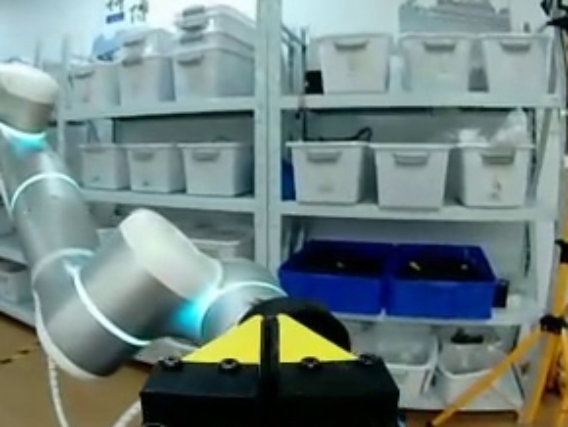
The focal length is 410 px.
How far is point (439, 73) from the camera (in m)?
1.444
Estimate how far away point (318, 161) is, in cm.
152.4
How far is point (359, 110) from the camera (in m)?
1.904
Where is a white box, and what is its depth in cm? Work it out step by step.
Position in the image: (218, 167)
Endpoints: (216, 143), (216, 194)
Size in pixels = 194 - 143 = 51 px
Real size ≈ 22.0 cm
Distance = focal length * real size / size in pixels = 410 * 22.0 / 51 = 176.9 cm
